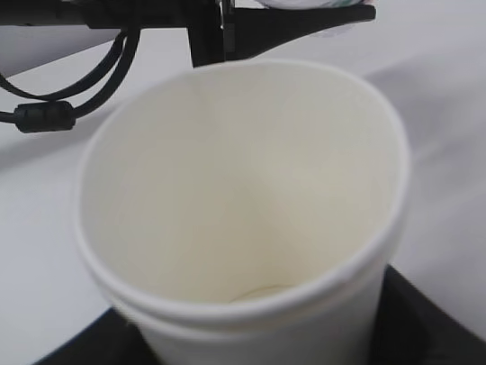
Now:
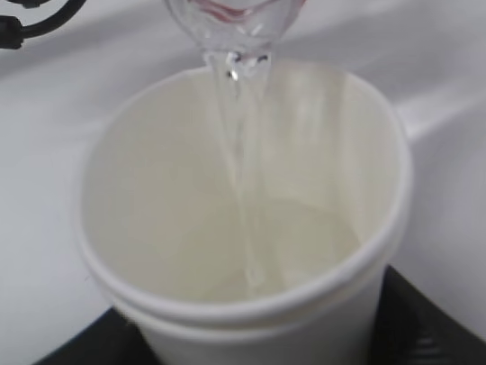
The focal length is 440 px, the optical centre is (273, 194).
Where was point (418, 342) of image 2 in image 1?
on the gripper
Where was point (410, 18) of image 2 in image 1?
[407, 85]
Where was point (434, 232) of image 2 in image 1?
[429, 278]
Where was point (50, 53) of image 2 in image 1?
[83, 125]
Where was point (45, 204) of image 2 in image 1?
[74, 259]
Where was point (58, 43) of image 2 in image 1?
[91, 116]
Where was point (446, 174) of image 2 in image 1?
[440, 224]
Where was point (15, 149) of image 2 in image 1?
[49, 210]
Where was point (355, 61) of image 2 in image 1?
hidden
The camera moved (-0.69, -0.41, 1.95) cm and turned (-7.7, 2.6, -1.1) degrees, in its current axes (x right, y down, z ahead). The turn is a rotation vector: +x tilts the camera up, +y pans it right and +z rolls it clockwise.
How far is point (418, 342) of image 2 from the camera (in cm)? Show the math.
In image 1: it moves with the camera, so can't triangulate
Estimated depth: about 8.1 cm
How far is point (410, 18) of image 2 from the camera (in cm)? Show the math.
In image 1: (407, 85)
Lens distortion: small
With the camera's turn undone = (407, 85) rotated by (7.7, -2.6, 1.1) degrees = (393, 24)
Shift in x = 393 - 410 = -17 px
Pixels from centre = 393 - 273 = 120 px
Depth = (focal length * move right - pixels from centre * move ahead) / shift = (440 * (-0.69) - 120 * 1.95) / (-17) = (-303.6 - 234) / (-17) = -537.6 / (-17) = 31.6 cm
